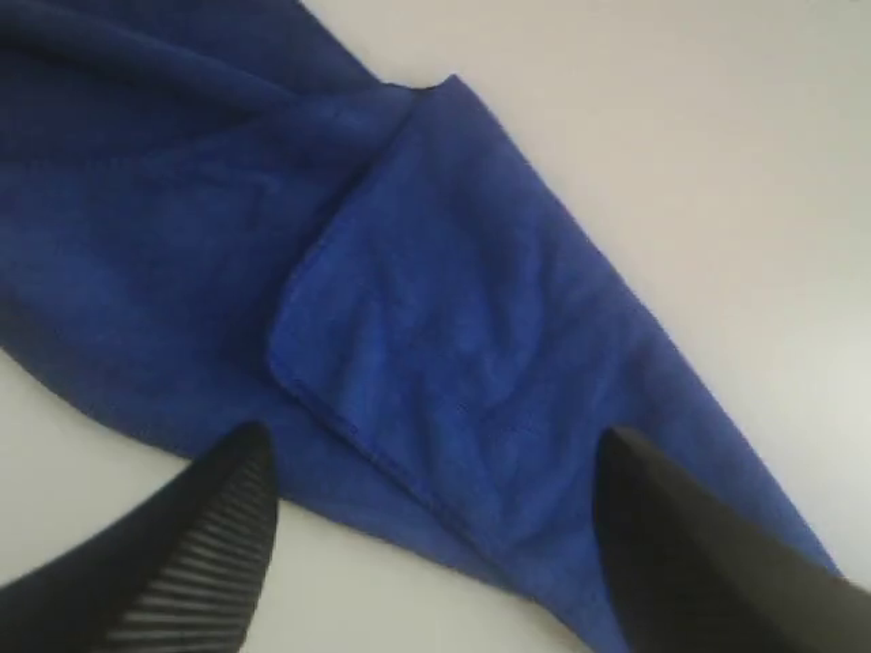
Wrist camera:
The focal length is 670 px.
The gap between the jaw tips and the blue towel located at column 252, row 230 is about 171 millimetres.
